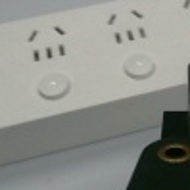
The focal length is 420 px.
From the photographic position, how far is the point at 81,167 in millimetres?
216

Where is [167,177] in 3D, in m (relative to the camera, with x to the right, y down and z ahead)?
(0.012, 0.014, 0.069)

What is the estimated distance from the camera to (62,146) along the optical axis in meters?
0.220

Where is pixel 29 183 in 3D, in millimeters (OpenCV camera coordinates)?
(-31, 44, 217)

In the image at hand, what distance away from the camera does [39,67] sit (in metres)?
0.217

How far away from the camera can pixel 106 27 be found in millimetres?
226

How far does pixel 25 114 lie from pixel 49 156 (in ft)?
0.108

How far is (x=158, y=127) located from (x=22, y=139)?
68mm

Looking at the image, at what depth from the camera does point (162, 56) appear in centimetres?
20.9

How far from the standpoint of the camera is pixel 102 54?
0.216 metres

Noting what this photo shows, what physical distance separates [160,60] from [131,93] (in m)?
0.024

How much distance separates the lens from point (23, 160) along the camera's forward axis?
0.735 feet

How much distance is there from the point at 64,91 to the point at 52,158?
0.040 meters

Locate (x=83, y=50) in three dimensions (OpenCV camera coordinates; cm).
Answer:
(-0.5, -2.2, 21.9)

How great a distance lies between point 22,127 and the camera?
20.2cm

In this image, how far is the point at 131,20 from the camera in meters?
0.227
